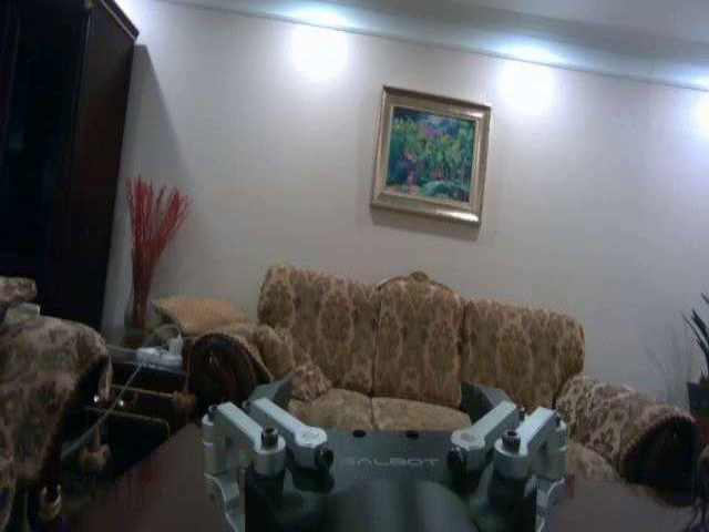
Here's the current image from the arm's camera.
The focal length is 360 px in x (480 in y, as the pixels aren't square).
Does the camera see the spot at (464, 74) at a greater distance than the spot at (400, 306)?
yep

Is the spot at (263, 124) less than 100 centimeters away from where the picture was taken?
nope

Camera distance of the spot at (314, 84)?
265 centimeters

Depth to the spot at (431, 221), please.
261 centimeters

Work out how far the spot at (192, 177) is from the camera's viewpoint.
261 centimeters

camera to the spot at (633, 379) distance pls
253 centimeters

